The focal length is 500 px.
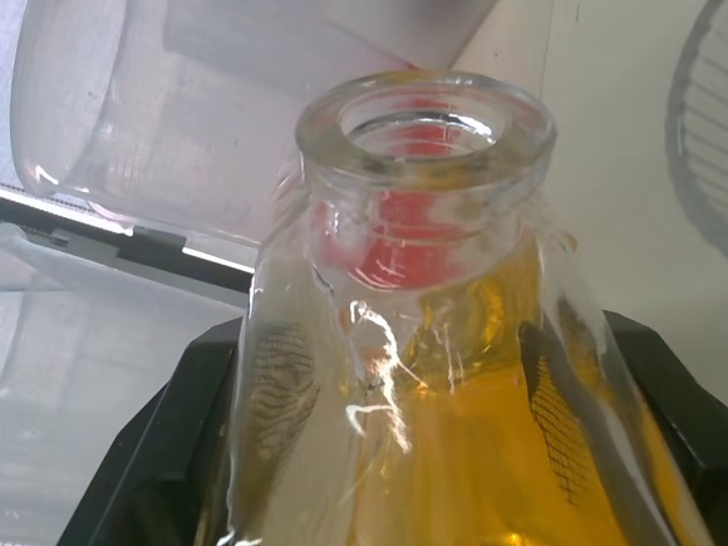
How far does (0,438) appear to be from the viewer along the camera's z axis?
0.808 ft

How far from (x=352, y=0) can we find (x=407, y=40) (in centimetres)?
5.5

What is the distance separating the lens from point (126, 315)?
0.302 metres

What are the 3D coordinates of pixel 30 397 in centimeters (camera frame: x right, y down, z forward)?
(-17.3, 6.4, 25.5)

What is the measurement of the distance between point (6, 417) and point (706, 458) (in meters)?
0.296

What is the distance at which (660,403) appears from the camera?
67 millimetres

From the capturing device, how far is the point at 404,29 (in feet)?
1.298

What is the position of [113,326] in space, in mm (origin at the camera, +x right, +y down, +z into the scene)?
(-148, 32, 291)

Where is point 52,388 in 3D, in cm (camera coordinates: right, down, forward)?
(-16.5, 6.1, 26.0)

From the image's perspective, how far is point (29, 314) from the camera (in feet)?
0.893

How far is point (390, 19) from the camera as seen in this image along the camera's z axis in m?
0.389

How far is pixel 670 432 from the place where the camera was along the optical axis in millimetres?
65

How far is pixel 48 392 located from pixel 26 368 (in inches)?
0.66

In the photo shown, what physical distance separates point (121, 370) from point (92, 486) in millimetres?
243

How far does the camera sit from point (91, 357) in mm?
275

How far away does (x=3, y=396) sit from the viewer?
25.0 cm

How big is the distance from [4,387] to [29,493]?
5.6cm

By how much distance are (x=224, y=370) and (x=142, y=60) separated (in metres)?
0.394
